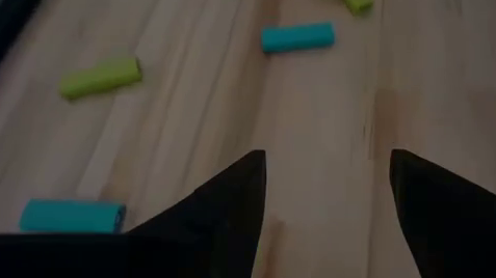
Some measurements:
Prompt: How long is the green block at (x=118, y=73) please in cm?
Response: 8 cm

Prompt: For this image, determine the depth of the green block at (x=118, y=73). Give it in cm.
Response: 33 cm

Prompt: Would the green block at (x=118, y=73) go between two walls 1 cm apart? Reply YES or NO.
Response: NO

